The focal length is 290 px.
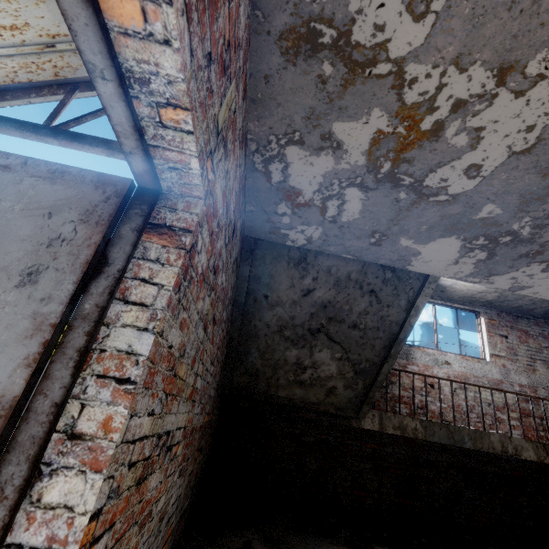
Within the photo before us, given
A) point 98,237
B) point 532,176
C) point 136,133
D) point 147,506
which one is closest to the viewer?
point 136,133

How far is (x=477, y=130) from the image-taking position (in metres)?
1.90

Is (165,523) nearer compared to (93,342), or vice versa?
(93,342)

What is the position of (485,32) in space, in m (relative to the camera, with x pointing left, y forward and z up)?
(-1.04, 1.46, 1.20)

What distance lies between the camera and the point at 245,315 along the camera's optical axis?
4096mm

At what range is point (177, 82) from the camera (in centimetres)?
93

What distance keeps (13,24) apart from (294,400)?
4.96 m

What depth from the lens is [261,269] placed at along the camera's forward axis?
3.74 metres

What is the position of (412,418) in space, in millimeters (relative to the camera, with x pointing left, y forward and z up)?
(-2409, 5040, -2510)

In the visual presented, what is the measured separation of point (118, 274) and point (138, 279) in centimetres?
8

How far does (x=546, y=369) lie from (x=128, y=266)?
10092mm

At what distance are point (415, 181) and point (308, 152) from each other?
884mm

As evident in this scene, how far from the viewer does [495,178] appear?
7.15 feet

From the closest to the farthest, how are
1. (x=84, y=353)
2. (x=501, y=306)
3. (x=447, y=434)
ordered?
(x=84, y=353)
(x=447, y=434)
(x=501, y=306)

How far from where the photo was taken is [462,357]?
7.30 m

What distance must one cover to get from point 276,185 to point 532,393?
8.59 meters

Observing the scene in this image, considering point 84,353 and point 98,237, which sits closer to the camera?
point 84,353

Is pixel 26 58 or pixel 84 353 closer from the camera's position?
pixel 84 353

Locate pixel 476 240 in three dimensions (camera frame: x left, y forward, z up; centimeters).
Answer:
(-195, 283, 33)

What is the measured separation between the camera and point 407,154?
214 cm

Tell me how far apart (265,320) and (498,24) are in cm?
348

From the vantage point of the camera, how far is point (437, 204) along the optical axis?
251cm

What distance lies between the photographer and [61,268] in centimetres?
111
